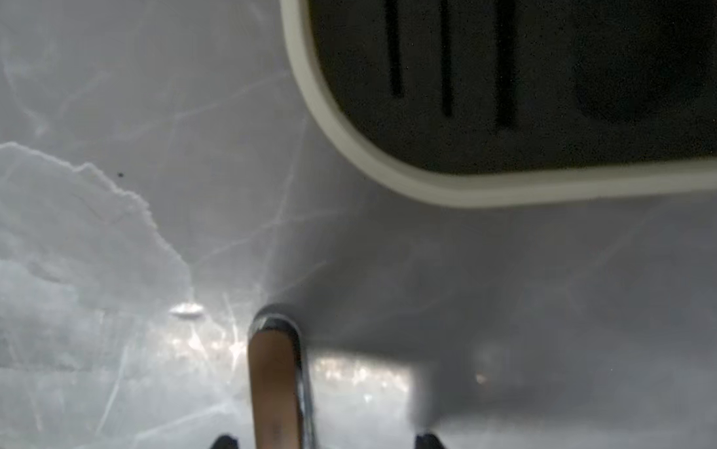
Which one is deeper in the image, point x=543, y=127 or point x=289, y=340? Point x=289, y=340
Which is the more distant of point x=289, y=136 and point x=441, y=433? Point x=441, y=433
is the brown-topped clipper at x=277, y=426 closer than 16 cm to the camera
Yes or no? Yes
Judging from the image, how far is point x=289, y=136 from the brown-topped clipper at x=277, y=426? 6.2 cm
